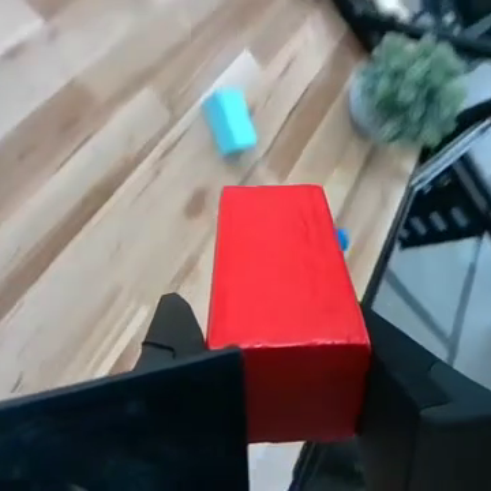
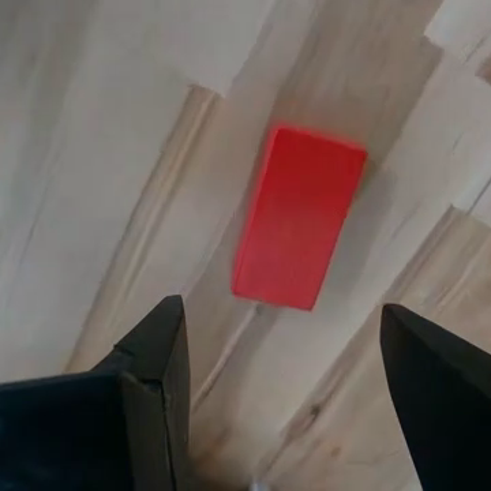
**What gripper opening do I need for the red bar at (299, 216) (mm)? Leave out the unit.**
31

